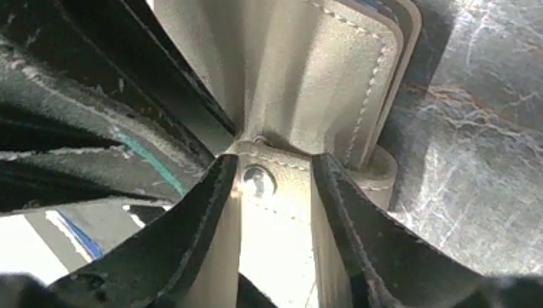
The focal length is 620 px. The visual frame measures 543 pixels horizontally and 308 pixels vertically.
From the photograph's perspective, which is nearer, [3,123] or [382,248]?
[382,248]

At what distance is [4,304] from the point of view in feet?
0.11

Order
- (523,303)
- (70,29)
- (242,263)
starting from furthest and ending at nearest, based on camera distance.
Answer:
(242,263)
(70,29)
(523,303)

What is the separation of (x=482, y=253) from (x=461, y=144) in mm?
29

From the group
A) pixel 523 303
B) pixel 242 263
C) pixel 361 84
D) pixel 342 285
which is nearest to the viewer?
pixel 523 303

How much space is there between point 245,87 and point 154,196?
36 mm

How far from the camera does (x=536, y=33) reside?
113 millimetres

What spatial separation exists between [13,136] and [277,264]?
11.3 cm

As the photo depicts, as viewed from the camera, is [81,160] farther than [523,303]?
Yes

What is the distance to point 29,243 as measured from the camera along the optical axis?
43.0 centimetres

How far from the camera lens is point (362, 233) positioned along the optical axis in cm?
9.5

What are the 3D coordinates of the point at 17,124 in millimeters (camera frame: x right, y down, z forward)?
(-53, -6, 129)

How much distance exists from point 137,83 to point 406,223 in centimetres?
7.7

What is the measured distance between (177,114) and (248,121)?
0.02 meters

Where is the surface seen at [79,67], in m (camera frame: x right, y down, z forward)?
(-0.035, -0.016, 0.112)

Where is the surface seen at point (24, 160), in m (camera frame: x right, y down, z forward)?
(-0.056, 0.001, 0.143)

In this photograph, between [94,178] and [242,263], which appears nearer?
[94,178]

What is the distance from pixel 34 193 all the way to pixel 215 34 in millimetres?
58

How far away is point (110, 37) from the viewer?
132mm

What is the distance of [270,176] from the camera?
0.533ft

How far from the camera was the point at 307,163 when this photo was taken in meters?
0.16

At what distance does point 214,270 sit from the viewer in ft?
0.30

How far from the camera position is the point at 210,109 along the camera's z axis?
157 millimetres
